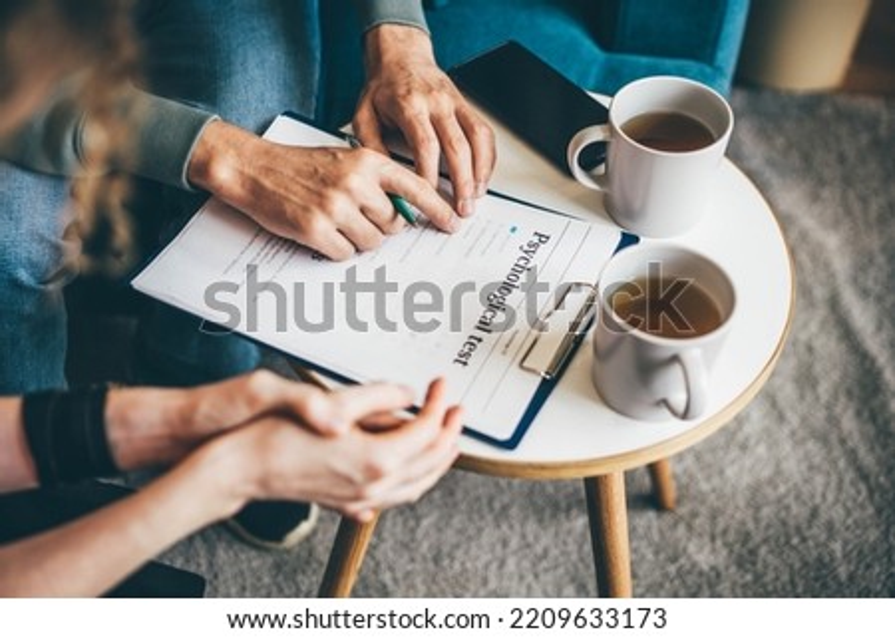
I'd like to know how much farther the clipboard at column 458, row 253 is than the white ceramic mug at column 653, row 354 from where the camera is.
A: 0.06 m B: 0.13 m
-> B: 0.13 m
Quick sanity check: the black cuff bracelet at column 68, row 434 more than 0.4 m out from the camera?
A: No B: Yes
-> B: Yes
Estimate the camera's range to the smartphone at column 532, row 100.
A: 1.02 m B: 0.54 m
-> A: 1.02 m
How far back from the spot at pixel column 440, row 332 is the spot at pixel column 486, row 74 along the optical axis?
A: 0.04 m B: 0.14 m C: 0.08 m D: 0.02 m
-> B: 0.14 m
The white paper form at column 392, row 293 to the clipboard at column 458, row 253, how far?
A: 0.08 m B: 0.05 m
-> B: 0.05 m
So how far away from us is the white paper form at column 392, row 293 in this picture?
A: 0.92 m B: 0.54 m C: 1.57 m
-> A: 0.92 m
